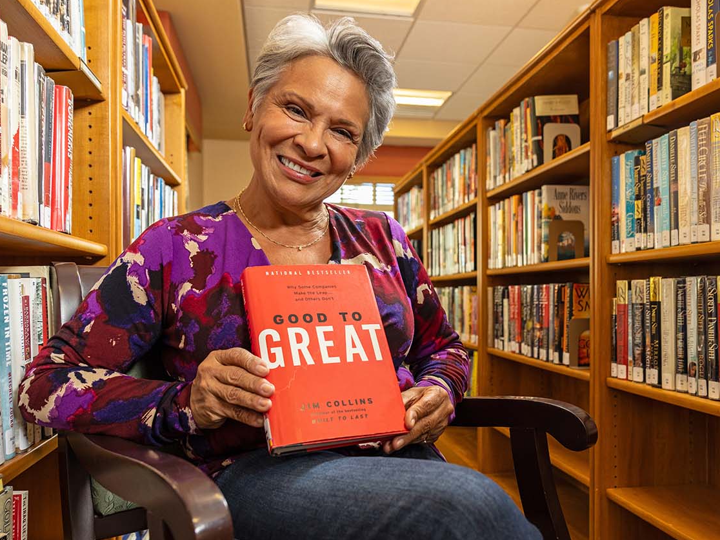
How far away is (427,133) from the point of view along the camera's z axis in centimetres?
652

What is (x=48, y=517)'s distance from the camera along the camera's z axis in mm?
1410

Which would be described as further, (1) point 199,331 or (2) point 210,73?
(2) point 210,73

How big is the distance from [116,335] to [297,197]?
0.38m

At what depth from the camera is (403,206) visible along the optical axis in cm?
532

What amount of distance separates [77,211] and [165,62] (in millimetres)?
1194

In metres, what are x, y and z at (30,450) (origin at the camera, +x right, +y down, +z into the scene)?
(-0.56, 0.31, 1.10)

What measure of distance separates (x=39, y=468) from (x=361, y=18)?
3.24 metres

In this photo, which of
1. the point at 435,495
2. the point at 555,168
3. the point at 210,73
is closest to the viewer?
the point at 435,495

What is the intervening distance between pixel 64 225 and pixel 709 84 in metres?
1.48

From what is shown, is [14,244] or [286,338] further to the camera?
[14,244]

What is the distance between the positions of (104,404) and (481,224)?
7.77 feet

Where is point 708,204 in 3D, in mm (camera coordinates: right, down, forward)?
(839, -157, 1439)

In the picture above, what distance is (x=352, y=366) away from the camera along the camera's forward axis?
0.93 meters

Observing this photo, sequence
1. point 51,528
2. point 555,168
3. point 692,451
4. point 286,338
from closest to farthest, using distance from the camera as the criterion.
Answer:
1. point 286,338
2. point 51,528
3. point 692,451
4. point 555,168

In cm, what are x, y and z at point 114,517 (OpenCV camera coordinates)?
(-38, 39, 100)

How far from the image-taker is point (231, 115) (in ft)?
19.0

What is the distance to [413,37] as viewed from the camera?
162 inches

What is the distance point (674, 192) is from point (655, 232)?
0.42 ft

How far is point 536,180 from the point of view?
2.56 meters

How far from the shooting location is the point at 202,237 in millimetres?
1096

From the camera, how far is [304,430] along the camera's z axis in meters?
0.85

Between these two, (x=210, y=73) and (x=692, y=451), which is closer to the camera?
(x=692, y=451)
